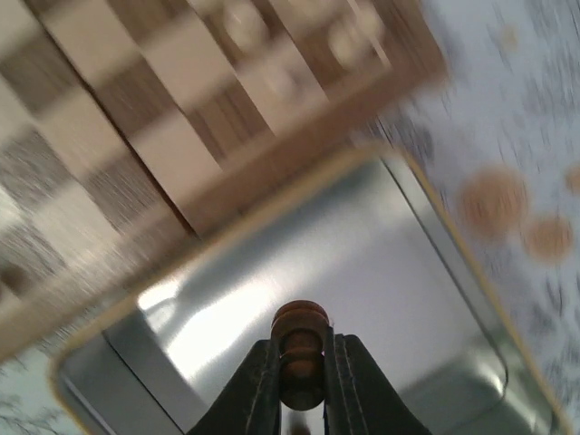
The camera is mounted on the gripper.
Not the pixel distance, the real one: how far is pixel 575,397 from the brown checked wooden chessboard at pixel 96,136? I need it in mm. ~315mm
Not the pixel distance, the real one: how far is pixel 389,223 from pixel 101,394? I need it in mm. ~173mm
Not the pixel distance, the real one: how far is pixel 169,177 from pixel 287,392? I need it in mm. ~125mm
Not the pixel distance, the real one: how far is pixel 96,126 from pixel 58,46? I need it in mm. ~37mm
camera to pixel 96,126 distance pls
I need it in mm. ~178mm
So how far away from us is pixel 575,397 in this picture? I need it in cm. ~23.9cm
